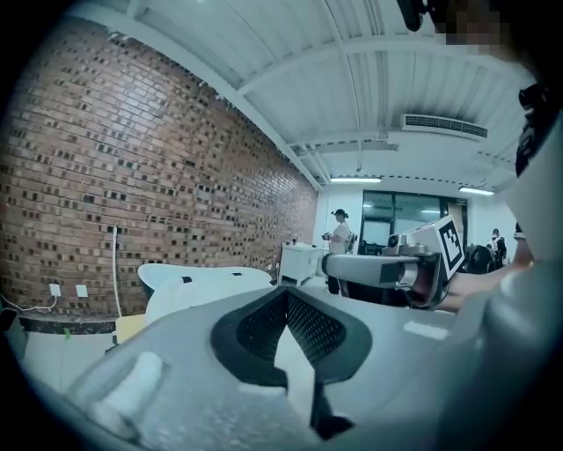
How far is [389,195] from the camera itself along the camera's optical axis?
133.29 inches

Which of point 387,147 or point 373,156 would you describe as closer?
point 387,147

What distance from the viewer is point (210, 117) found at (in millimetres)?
1068

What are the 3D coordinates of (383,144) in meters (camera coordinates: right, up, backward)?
(1.793, 1.375, -1.871)

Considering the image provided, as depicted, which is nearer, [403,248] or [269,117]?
[403,248]

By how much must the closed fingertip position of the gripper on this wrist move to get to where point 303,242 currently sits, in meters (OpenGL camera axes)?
(0.495, -0.507, -3.280)

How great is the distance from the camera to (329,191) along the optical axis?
4077mm

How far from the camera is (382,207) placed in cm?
343.7

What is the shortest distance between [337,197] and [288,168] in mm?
2160

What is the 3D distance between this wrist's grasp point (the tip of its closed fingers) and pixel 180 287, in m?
0.342

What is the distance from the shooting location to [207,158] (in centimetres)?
114.2

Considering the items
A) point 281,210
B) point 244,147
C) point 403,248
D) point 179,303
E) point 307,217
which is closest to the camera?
point 403,248

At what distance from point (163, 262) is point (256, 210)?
4.162 ft

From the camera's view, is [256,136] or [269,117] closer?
[256,136]

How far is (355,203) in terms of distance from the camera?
12.160 feet

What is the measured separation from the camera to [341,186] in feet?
12.956

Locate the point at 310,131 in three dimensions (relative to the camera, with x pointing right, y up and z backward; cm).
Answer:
(48.0, 162.5, -212.7)

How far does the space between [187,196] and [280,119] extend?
6.298ft

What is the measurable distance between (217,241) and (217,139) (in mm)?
1105

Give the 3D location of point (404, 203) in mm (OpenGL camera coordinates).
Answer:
(3608, 539, -3157)

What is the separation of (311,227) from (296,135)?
2.515 m

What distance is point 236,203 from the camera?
1.529 meters

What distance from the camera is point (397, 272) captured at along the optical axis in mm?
100

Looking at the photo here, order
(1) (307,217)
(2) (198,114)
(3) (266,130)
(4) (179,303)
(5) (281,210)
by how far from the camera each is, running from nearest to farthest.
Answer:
1. (4) (179,303)
2. (2) (198,114)
3. (3) (266,130)
4. (5) (281,210)
5. (1) (307,217)

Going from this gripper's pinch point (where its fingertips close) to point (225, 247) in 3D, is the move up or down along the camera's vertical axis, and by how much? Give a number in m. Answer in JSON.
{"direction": "down", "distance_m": 0.248}

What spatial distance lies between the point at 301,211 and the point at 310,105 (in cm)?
216.5

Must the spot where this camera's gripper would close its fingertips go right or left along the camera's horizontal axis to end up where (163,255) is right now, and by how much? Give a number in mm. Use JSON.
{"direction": "left", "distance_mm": 1030}
